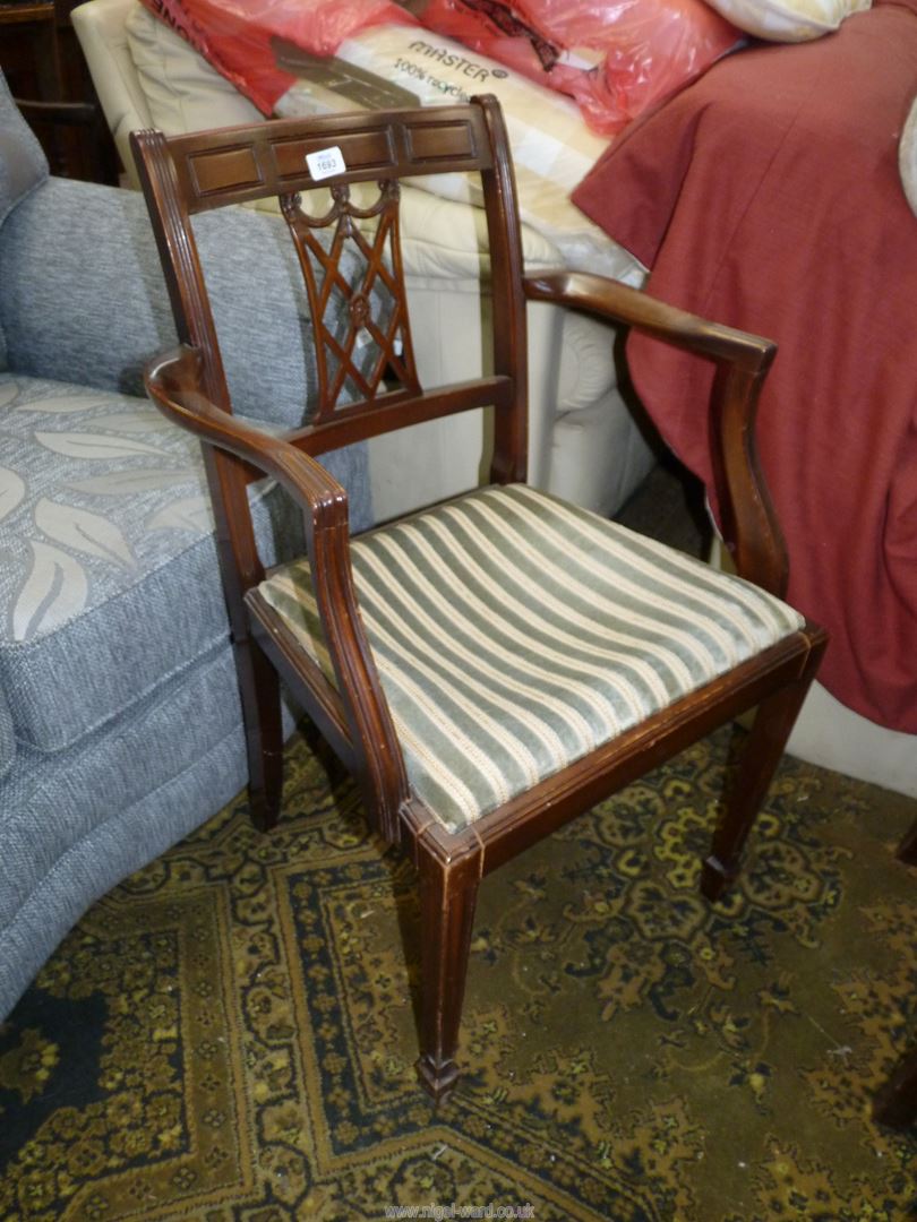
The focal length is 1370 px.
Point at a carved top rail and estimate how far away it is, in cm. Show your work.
Pixel: (358, 151)
Endpoints: (178, 170), (486, 136)
Size in the image = √((486 − 178)² + (170 − 136)²) = 310 px
Actual size ≈ 32.3 cm
Depth = focal length × actual size ÷ size in the image = 1370 × 32.3 ÷ 310 = 142.7 cm
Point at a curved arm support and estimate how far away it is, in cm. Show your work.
Pixel: (325, 569)
Endpoints: (186, 346), (399, 837)
Size in the image = √((399 − 186)² + (837 − 346)²) = 535 px
Actual size ≈ 49.5 cm
Depth = focal length × actual size ÷ size in the image = 1370 × 49.5 ÷ 535 = 126.8 cm
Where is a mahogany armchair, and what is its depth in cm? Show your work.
Pixel: (471, 582)
Endpoints: (273, 127), (713, 897)
Size in the image = √((713 − 273)² + (897 − 127)²) = 887 px
Actual size ≈ 93.2 cm
Depth = focal length × actual size ÷ size in the image = 1370 × 93.2 ÷ 887 = 144.0 cm
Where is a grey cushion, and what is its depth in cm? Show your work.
Pixel: (529, 637)
Endpoints: (308, 647), (799, 619)
Size in the image = √((799 − 308)² + (647 − 619)²) = 492 px
Actual size ≈ 51.5 cm
Depth = focal length × actual size ÷ size in the image = 1370 × 51.5 ÷ 492 = 143.4 cm
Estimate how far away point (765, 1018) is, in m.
1.61
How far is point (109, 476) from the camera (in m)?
1.62
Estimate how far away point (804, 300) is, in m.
1.65
